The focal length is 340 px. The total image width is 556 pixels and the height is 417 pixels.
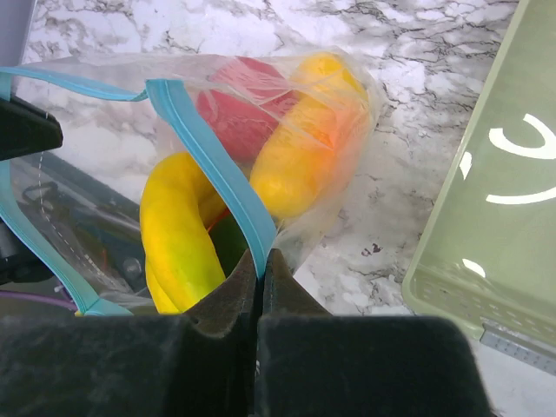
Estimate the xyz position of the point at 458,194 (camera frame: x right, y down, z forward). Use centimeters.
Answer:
(16.7, -1.6, 31.9)

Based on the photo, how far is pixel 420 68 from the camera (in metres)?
0.32

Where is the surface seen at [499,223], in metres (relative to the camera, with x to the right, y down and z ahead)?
(0.201, 0.012, 0.309)

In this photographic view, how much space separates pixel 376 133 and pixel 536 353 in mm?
223

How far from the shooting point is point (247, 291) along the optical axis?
0.09m

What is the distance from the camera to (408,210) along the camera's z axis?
33.7 centimetres

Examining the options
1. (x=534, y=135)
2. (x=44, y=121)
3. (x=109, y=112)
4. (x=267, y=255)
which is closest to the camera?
(x=267, y=255)

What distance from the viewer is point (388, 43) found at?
13.06 inches

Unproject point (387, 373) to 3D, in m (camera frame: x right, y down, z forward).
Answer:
(0.010, 0.015, 0.030)

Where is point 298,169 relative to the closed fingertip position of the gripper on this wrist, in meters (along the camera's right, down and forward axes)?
(0.016, -0.042, 0.038)

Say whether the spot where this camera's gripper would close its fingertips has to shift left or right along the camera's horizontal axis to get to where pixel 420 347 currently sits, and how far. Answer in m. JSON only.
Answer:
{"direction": "right", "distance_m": 0.019}

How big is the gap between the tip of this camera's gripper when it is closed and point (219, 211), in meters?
0.05

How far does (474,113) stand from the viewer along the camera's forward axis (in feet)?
0.78

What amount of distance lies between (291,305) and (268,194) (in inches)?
3.98

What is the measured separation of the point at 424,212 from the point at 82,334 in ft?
1.11

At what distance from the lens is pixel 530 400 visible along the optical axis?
1.022ft

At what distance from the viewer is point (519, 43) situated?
11.51 inches

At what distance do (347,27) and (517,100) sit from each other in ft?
0.57

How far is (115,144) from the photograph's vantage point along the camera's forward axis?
46.4cm

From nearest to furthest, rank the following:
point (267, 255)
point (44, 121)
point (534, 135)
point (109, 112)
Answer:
1. point (267, 255)
2. point (44, 121)
3. point (534, 135)
4. point (109, 112)

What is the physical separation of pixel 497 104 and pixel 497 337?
0.655 ft

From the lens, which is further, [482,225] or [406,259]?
[406,259]

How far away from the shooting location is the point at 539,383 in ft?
1.01

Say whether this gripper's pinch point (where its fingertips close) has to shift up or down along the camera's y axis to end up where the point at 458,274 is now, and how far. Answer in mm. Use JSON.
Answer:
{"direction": "down", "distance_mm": 41}

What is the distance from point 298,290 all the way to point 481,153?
0.954 ft

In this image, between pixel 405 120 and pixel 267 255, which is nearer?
pixel 267 255

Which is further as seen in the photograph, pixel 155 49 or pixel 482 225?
pixel 155 49
